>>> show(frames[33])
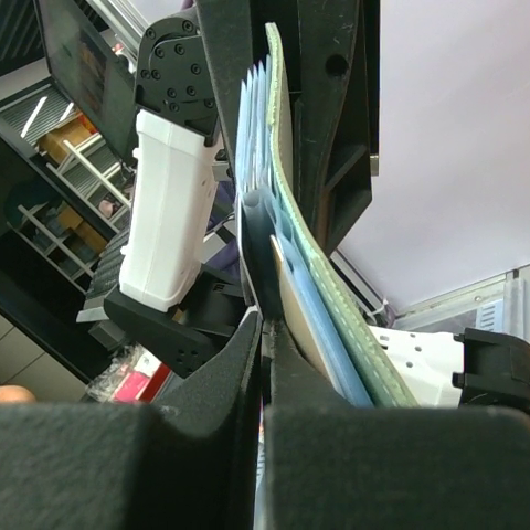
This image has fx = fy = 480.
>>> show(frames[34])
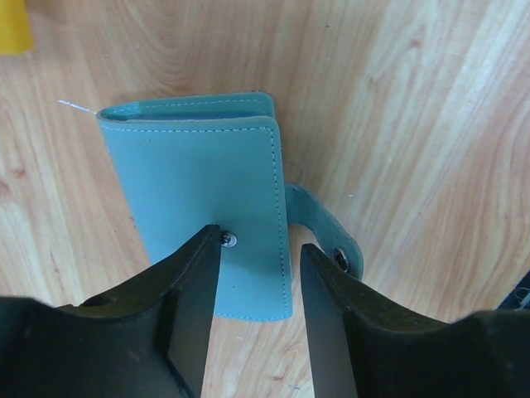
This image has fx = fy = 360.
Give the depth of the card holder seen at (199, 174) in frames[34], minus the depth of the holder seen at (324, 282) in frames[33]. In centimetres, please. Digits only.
4
